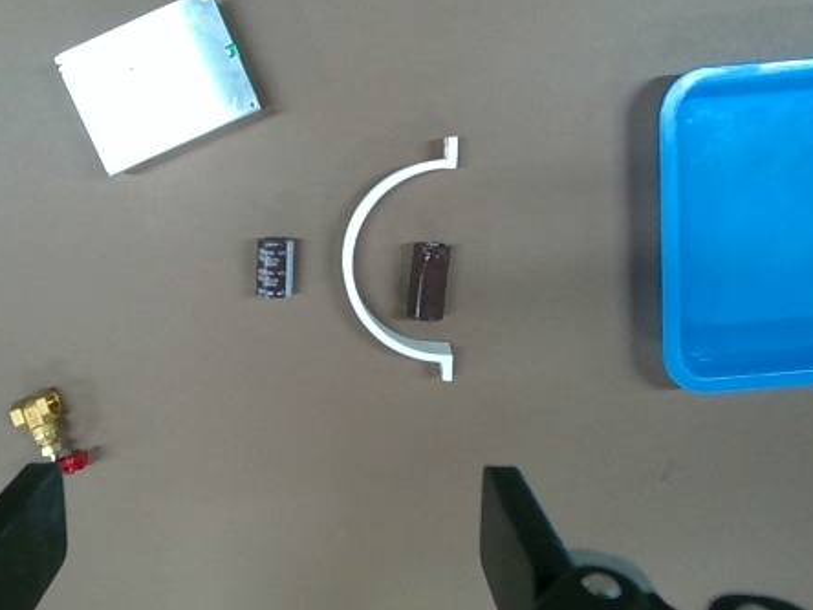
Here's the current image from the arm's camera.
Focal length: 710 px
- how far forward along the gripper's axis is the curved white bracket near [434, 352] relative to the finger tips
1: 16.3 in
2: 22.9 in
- 1
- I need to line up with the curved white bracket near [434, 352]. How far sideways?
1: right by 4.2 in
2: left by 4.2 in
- 1
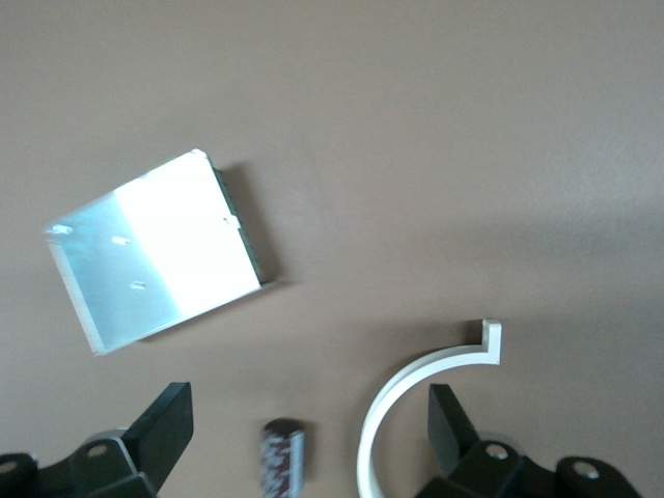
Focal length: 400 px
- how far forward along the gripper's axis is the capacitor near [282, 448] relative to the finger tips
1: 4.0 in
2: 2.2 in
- 1
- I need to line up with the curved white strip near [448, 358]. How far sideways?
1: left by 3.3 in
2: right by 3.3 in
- 2
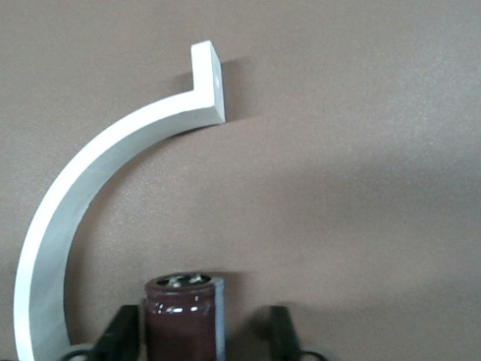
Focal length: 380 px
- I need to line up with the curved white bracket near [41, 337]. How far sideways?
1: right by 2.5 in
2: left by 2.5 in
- 2
